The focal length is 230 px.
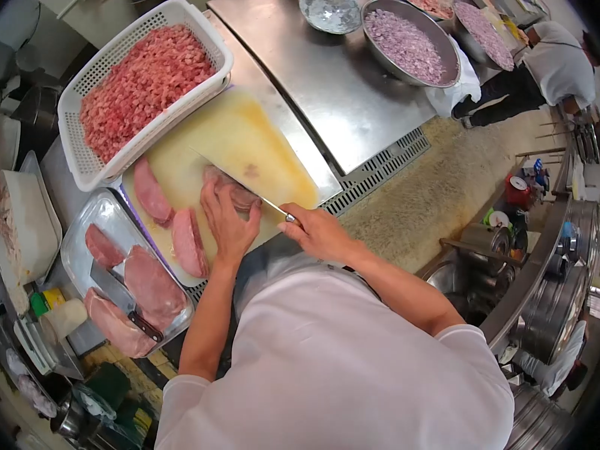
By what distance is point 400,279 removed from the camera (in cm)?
34.5

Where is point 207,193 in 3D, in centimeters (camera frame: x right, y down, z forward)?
(-17.2, -5.9, 40.3)

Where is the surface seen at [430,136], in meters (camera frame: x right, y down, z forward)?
(0.994, -0.653, 1.446)

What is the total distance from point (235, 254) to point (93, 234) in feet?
1.43

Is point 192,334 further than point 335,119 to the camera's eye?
No

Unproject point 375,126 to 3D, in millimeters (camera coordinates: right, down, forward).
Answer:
(194, -245, 519)

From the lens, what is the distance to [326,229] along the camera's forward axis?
14.74 inches

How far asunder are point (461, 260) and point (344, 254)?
137.4 centimetres

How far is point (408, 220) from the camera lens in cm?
145.7

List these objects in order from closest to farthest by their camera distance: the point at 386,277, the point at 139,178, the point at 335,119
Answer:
the point at 386,277 → the point at 139,178 → the point at 335,119

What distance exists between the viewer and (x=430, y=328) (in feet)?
1.05

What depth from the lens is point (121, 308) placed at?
0.48 meters

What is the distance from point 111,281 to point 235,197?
46.8cm

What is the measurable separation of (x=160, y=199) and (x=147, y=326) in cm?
35.0

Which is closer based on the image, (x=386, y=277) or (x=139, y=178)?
(x=386, y=277)

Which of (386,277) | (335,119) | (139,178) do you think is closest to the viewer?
(386,277)

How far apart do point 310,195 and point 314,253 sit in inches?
5.90

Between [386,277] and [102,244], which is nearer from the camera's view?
[386,277]

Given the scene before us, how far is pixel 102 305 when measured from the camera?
18.12 inches

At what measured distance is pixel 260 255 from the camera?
0.61 metres

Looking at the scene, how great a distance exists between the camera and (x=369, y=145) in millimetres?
525

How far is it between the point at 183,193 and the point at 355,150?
417 mm

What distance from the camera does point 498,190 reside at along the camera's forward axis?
1.58m
